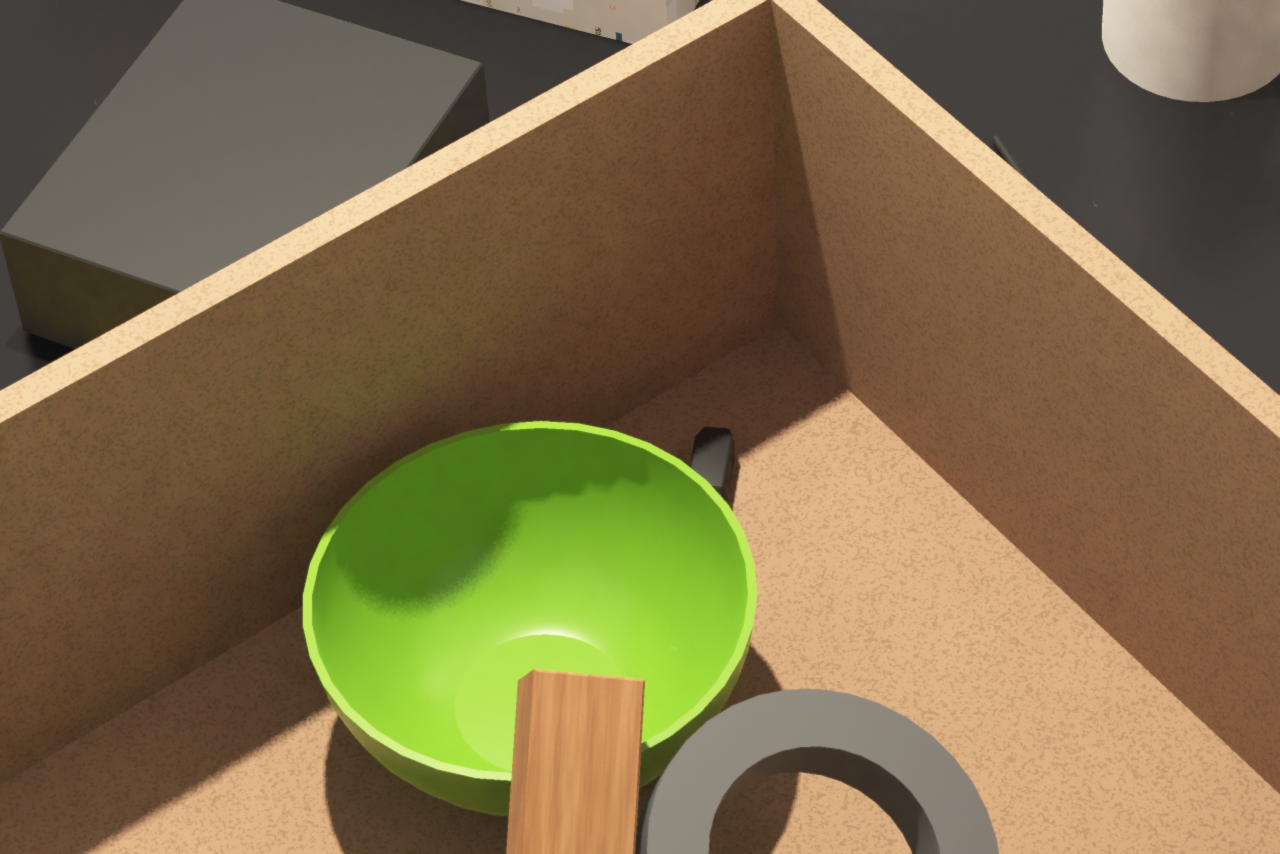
Can you measure the bowl at 522,593 to pixel 1030,356, in feet? Answer: 0.7
Along the viewing direction, how far away is pixel 1030,356, in feet? Answer: 4.1
If I'm looking through this camera, how far away is pixel 525,576, in feet? Answer: 4.4
Camera-to-box at 224,155 range, in feet? Answer: 4.6
Camera distance of the bowl at 522,593, in feet? Answer: 4.4
how about pixel 357,165, is it farther than 3 ft from the camera Answer: Yep.
Guess how far pixel 1010,440 is from the lens. (Unit: feet) Answer: 4.3
Depth to pixel 301,553, please. (Unit: feet) Answer: 4.3
